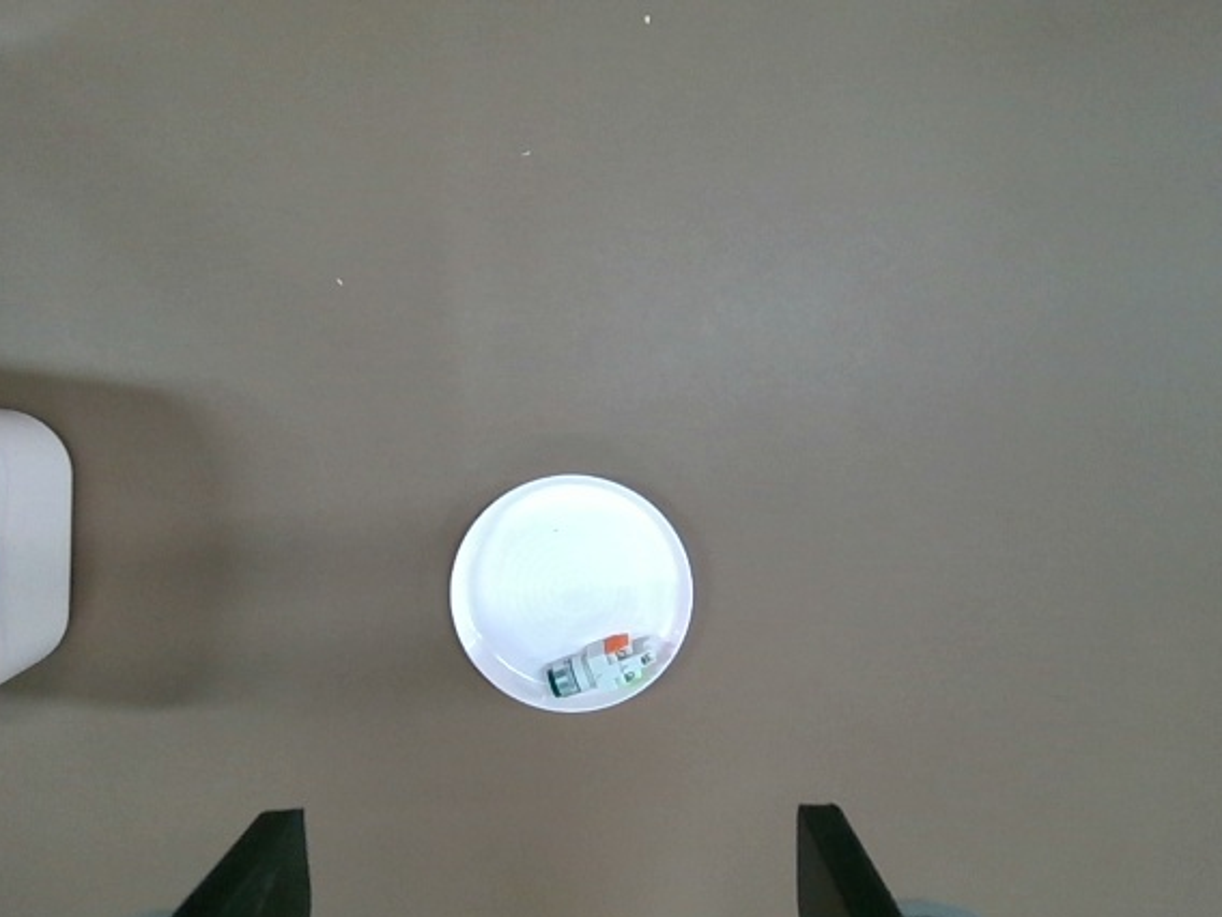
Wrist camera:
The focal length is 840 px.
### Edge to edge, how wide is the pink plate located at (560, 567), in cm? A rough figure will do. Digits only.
19

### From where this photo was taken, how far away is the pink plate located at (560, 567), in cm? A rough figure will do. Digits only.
65

